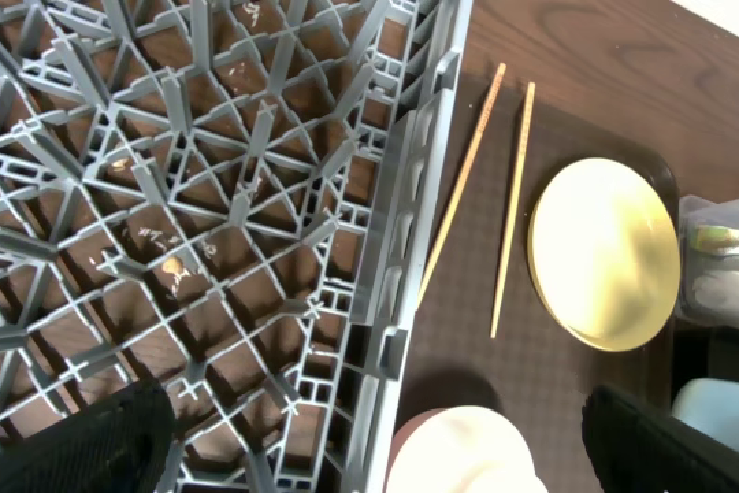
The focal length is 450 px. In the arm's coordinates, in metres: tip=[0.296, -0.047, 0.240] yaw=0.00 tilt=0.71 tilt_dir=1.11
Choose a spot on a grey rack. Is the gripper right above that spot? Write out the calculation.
Grey rack: at (4, 148)
Spot straight below the gripper: (254, 345)
Error right in the image ≈ -0.161 m
Error up in the image ≈ 0.123 m
Image right, in the arm's axes = (cos(yaw), sin(yaw)) = (cos(0.00), sin(0.00)) = (1.000, 0.000)
Image up, in the arm's axes = (-sin(yaw), cos(yaw)) = (0.000, 1.000)
Move = error right · image right + error up · image up = -0.161 · (1.000, 0.000) + 0.123 · (0.000, 1.000) = (-0.161, 0.123) m
Goal = tip + move = (0.296, -0.047) + (-0.161, 0.123) = (0.135, 0.076) m
Length of the move = √((-0.161)² + 0.123²) = 0.203 m
Lined up (within 0.02 m)? 0.203 ≥ 0.02, so no
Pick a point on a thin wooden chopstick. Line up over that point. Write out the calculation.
Thin wooden chopstick: at (530, 89)
Spot straight below the gripper: (254, 345)
Error right in the image ≈ 0.239 m
Error up in the image ≈ 0.235 m
Image right, in the arm's axes = (cos(yaw), sin(yaw)) = (cos(0.00), sin(0.00)) = (1.000, 0.000)
Image up, in the arm's axes = (-sin(yaw), cos(yaw)) = (0.000, 1.000)
Move = error right · image right + error up · image up = 0.239 · (1.000, 0.000) + 0.235 · (0.000, 1.000) = (0.239, 0.235) m
Goal = tip + move = (0.296, -0.047) + (0.239, 0.235) = (0.535, 0.188) m
Length of the move = √(0.239² + 0.235²) = 0.335 m
Lined up before moving (within 0.02 m)? 0.335 ≥ 0.02, so no
